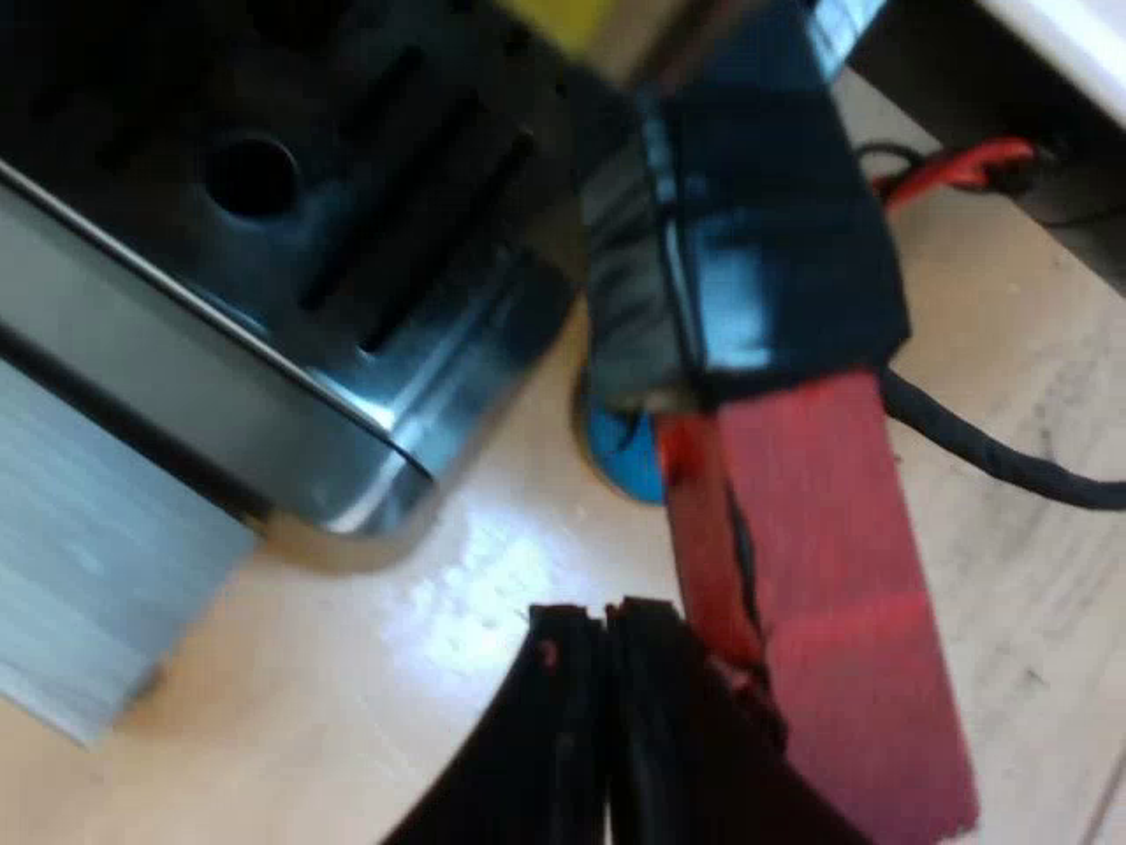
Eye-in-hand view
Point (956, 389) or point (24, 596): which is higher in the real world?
It's point (24, 596).
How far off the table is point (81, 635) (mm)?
Its height is 51 mm.
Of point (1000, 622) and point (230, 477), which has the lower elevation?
Point (1000, 622) is lower.
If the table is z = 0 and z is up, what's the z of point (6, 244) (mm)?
Its height is 53 mm.
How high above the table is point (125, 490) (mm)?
It's 51 mm up.
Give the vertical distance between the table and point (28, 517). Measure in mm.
Its height is 51 mm.
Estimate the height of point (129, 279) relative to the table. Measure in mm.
It's 54 mm up.
